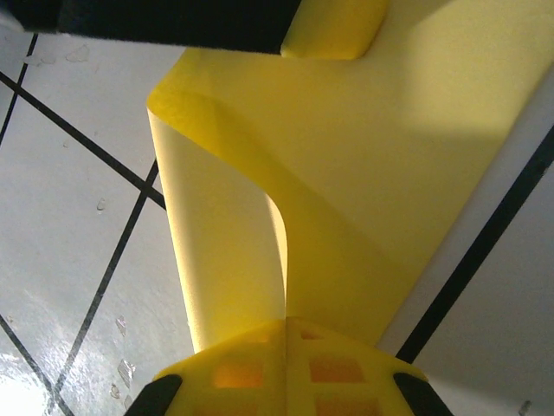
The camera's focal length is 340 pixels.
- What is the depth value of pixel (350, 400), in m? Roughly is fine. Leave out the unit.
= 0.06
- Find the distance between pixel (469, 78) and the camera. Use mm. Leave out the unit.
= 80
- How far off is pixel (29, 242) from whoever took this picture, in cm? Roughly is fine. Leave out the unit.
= 16
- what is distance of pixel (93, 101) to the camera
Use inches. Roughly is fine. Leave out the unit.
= 5
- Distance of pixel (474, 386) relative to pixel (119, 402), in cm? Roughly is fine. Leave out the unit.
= 12
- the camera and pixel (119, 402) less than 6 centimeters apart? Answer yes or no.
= no
